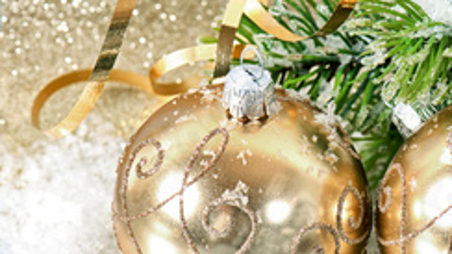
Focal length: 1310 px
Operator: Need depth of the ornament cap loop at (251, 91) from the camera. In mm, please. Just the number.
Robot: 326
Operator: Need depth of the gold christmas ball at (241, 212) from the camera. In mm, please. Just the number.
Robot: 322
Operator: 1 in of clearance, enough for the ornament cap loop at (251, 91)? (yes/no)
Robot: yes
